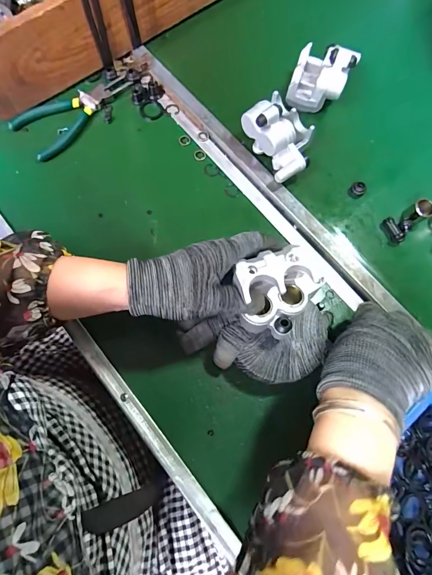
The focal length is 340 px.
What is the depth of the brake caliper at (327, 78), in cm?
44.4
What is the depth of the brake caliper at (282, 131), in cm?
41.0
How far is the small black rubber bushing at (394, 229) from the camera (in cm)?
41.2
